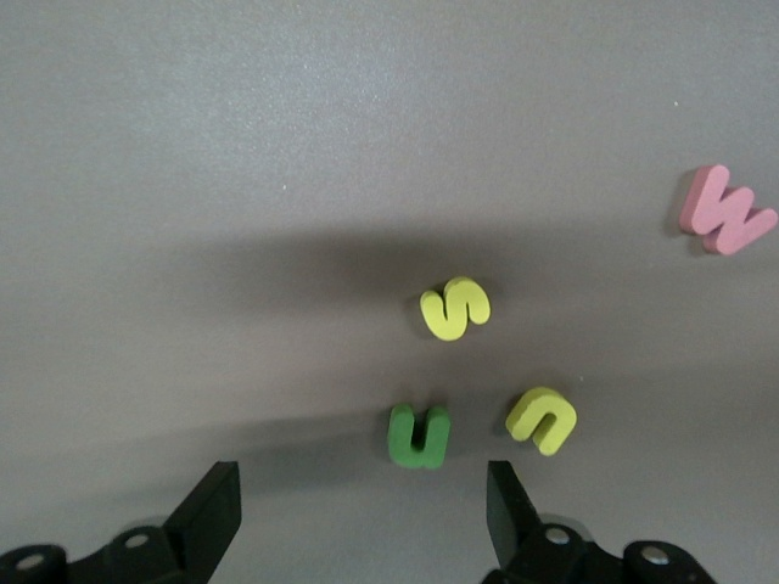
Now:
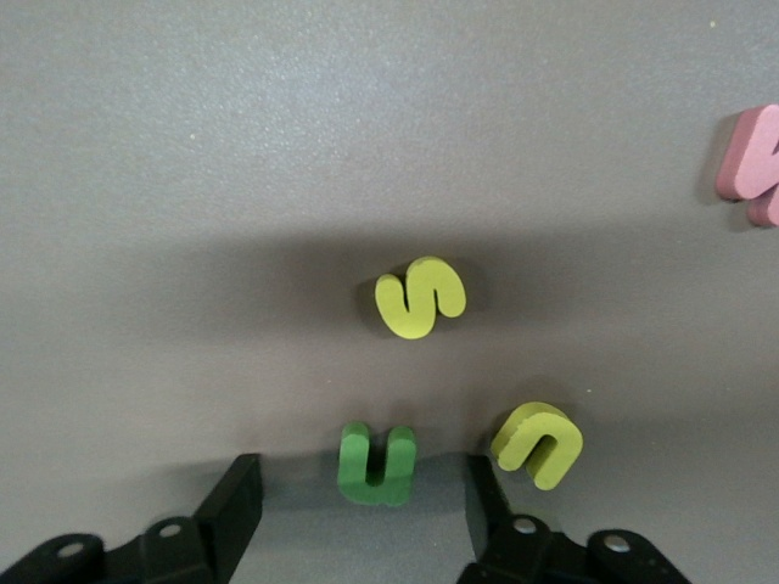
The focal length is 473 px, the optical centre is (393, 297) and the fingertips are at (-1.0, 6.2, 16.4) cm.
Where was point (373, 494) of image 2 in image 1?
[415, 458]
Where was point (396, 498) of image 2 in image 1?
[433, 461]
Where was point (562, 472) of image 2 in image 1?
[561, 442]
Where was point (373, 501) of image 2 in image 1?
[415, 464]
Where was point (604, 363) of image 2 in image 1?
[593, 357]
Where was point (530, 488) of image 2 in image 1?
[535, 454]
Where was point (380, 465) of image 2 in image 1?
[420, 436]
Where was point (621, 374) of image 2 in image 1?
[606, 365]
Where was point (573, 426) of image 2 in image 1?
[570, 406]
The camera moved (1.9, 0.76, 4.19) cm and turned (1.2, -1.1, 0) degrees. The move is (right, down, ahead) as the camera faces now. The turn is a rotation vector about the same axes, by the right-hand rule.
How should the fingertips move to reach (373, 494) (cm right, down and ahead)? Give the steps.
Match in image 1: (415, 458)
Lens distortion: small
Corrected for the turn = (415, 458) rotated by (-1.2, 1.1, 0) degrees = (424, 469)
Disparity in x = 424 - 373 = 51 px
Pixels from centre = 424 - 393 = 31 px
Depth = (focal length * move right - pixels from centre * move ahead) / disparity = (473 * 1.9 - 31 * 4.19) / 51 = (898.7 - 129.89) / 51 = 768.81 / 51 = 15.1 cm
Right of the camera = (x - centre x) * depth / focal length = (373 - 393) * 15.1 / 473 = -0.6 cm
Down from the camera = (y - centre y) * depth / focal length = (494 - 297) * 15.1 / 473 = 6.3 cm
Offset = (right, down, depth) - fingertips = (-0.6, 6.3, 15.1) - (-1.0, 6.2, 16.4) = (0.4, 0.1, -1.3) cm
Would the fingertips close on that exact spot? yes
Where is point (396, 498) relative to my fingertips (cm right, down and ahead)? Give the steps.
Match in image 1: (433, 461)
Lens distortion: small
Corrected for the turn = (433, 461) rotated by (-1.2, 1.1, 0) degrees = (442, 472)
Disparity in x = 442 - 396 = 46 px
Pixels from centre = 442 - 393 = 49 px
Depth = (focal length * move right - pixels from centre * move ahead) / disparity = (473 * 1.9 - 49 * 4.19) / 46 = (898.7 - 205.31) / 46 = 693.39 / 46 = 15.1 cm
Right of the camera = (x - centre x) * depth / focal length = (396 - 393) * 15.1 / 473 = 0.1 cm
Down from the camera = (y - centre y) * depth / focal length = (498 - 297) * 15.1 / 473 = 6.4 cm
Offset = (right, down, depth) - fingertips = (0.1, 6.4, 15.1) - (-1.0, 6.2, 16.4) = (1.1, 0.2, -1.3) cm
Would the fingertips close on that exact spot? yes
